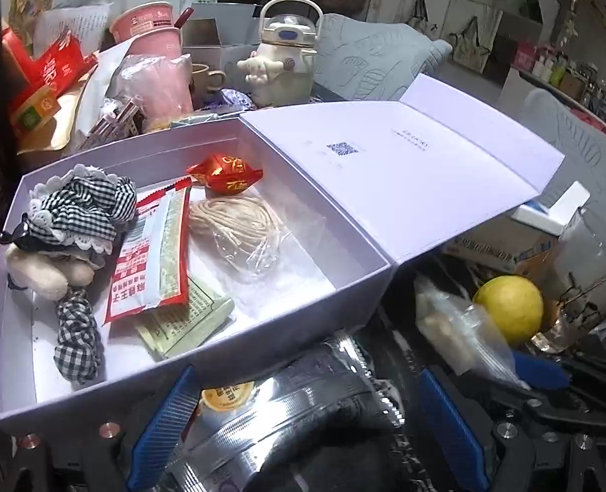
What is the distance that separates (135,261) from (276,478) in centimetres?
15.5

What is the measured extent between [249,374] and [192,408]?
55mm

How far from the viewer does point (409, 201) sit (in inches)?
7.60

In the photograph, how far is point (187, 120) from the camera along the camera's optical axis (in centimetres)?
25.9

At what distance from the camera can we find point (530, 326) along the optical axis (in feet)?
0.535

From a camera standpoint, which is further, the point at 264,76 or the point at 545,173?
the point at 264,76

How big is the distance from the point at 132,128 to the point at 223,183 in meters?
0.129

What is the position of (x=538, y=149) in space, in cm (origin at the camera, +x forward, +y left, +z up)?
(24.4, -24.9, 11.3)

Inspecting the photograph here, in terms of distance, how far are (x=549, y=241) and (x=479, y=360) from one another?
7.06 inches

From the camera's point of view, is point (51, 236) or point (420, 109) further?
point (420, 109)

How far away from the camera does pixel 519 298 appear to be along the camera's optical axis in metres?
0.167

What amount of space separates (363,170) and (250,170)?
0.318ft

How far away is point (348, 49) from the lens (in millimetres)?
640

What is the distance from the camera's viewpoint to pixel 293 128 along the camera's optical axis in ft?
0.845

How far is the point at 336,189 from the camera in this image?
0.642ft

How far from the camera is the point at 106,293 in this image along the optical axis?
178 mm

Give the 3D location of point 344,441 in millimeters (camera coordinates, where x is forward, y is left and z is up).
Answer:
(138, -22, -104)

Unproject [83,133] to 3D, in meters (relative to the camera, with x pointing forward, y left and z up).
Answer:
(0.235, 0.218, 0.121)

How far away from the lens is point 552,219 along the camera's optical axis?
0.704ft

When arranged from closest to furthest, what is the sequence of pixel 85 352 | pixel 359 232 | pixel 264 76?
pixel 85 352 → pixel 359 232 → pixel 264 76

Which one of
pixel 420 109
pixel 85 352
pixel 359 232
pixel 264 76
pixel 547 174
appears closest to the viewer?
pixel 85 352

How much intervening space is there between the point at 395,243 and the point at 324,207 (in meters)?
0.054

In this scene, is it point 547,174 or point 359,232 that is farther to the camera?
point 547,174
